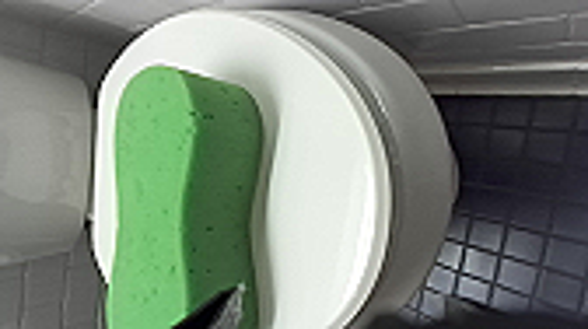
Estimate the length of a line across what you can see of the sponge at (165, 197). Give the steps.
Real size ≈ 10.4 cm
Endpoints: (119, 197), (248, 199)
Size in the image = √((248 - 119)² + (199 - 197)²) = 129 px
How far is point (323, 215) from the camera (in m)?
0.199
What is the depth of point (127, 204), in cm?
23.9
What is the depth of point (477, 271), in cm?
52.0
